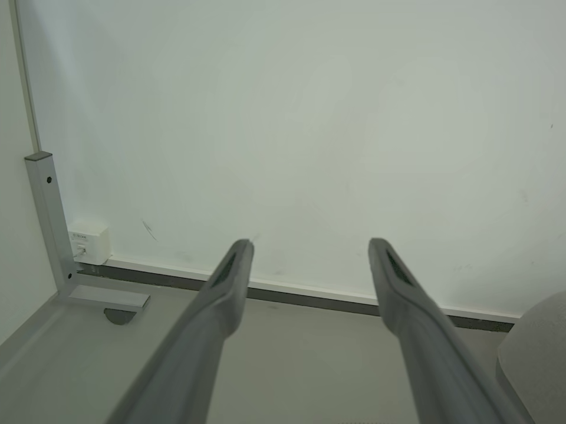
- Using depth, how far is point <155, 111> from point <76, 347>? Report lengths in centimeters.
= 52.2
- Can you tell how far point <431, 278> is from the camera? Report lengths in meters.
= 0.745
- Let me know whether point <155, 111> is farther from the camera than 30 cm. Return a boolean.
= True
